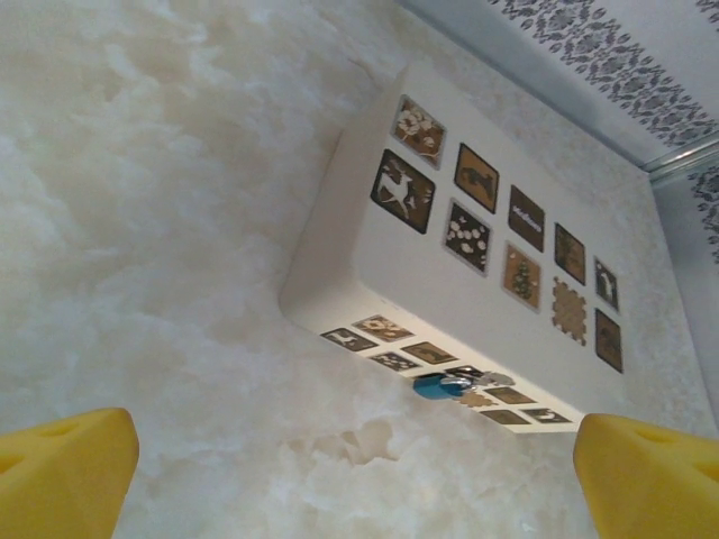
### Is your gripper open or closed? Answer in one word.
Open

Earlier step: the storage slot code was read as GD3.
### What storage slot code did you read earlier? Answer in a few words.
Slot code GD3

### You're trying to reach the padlock seen at x=442, y=385. Move left or right? Answer in JSON.
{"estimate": "right"}

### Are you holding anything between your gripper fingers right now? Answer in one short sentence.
No, nothing is held between the fingers.

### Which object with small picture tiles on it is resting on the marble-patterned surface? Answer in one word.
Box

